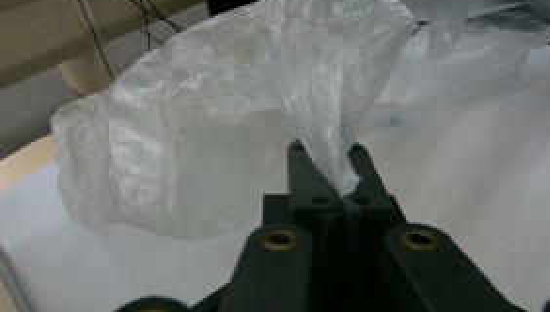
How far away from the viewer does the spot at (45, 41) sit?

roughly 151.8 cm

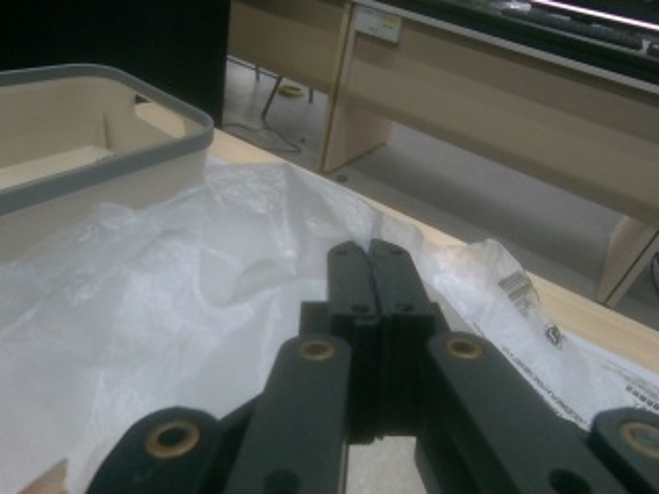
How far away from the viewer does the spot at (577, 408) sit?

roughly 27.0 cm

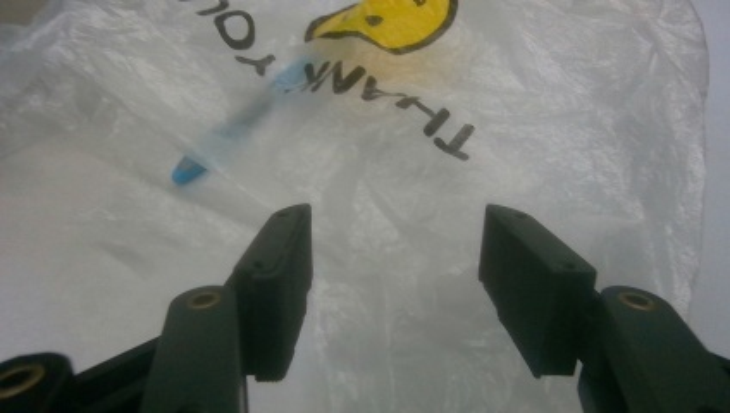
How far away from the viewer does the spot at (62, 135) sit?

roughly 24.1 cm

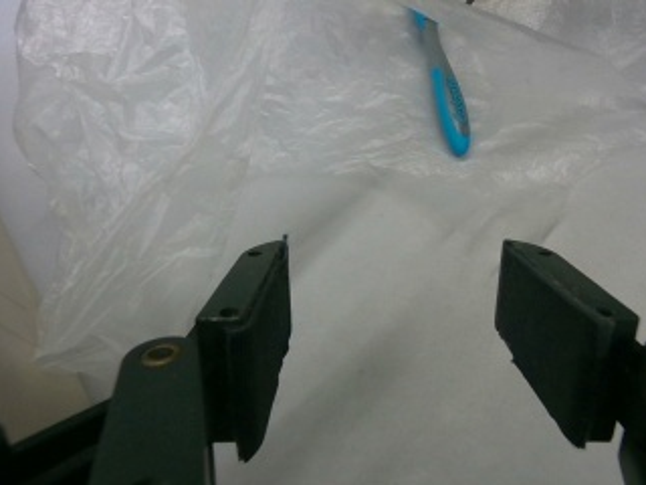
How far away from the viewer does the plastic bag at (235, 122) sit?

roughly 20.5 cm

